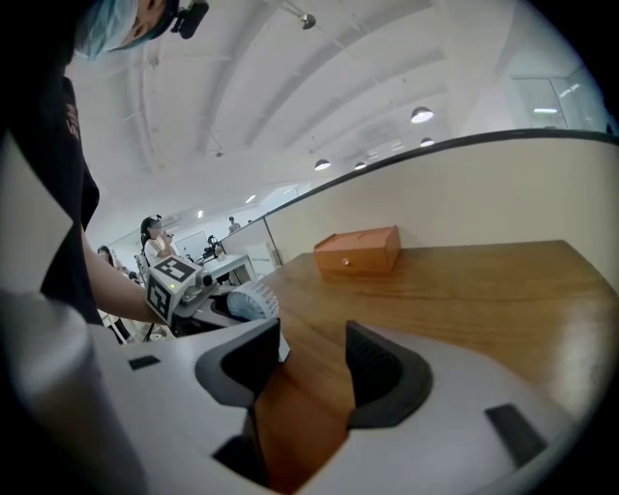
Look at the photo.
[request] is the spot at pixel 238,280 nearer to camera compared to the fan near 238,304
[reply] No.
